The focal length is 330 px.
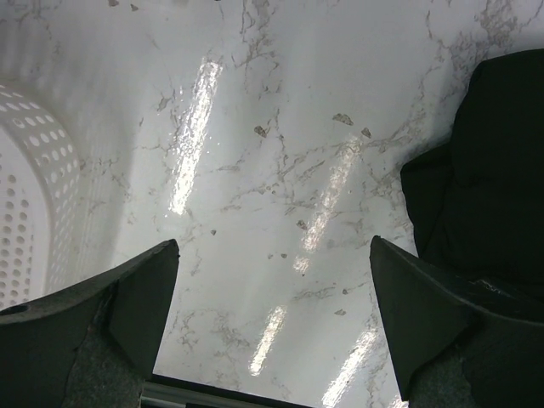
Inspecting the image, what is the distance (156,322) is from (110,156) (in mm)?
174

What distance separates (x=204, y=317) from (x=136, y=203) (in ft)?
0.421

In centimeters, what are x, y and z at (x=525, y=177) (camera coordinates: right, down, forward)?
(17.9, -2.0, 23.7)

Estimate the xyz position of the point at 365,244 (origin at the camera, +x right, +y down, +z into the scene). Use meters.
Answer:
(0.078, 0.034, 0.291)

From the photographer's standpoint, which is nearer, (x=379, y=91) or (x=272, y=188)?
(x=379, y=91)

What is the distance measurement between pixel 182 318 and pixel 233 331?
0.168 ft

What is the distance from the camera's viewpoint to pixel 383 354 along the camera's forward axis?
347mm

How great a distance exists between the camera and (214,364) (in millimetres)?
346

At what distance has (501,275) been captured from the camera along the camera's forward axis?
0.265m

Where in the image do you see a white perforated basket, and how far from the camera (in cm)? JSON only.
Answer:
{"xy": [34, 204], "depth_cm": 17.3}

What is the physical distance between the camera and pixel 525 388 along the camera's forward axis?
6.0 centimetres

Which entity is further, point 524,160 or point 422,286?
point 524,160

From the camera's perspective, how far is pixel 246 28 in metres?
0.220

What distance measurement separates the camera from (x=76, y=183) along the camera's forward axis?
25.0 centimetres

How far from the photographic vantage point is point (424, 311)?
95mm

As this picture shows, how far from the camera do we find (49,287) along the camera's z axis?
0.209 metres

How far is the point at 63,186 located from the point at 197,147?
9.2 cm
